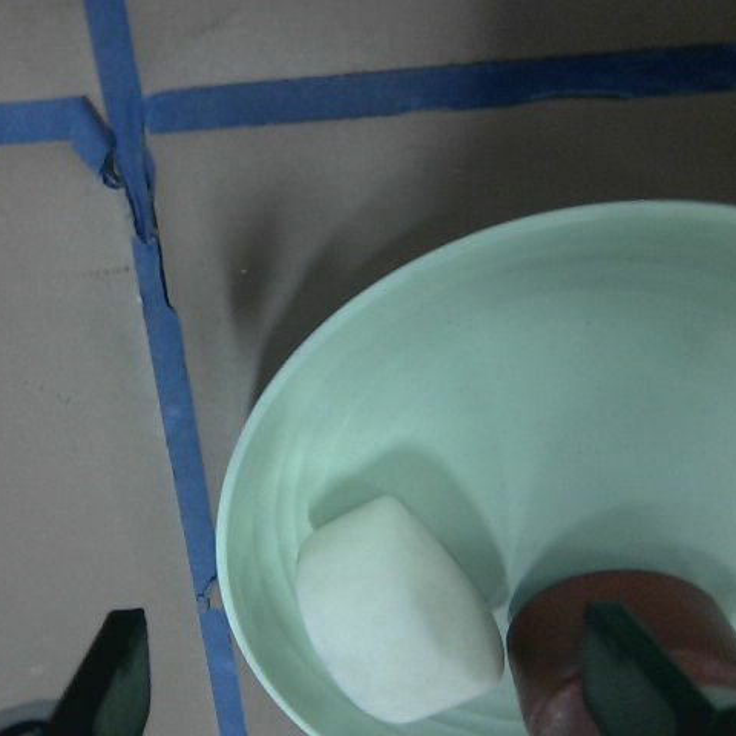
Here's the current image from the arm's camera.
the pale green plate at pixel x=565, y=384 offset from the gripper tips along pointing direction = 3.1 cm.
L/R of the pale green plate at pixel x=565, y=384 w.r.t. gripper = Right.
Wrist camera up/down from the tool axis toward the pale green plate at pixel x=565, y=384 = Up.
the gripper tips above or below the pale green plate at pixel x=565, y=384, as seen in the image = Below.
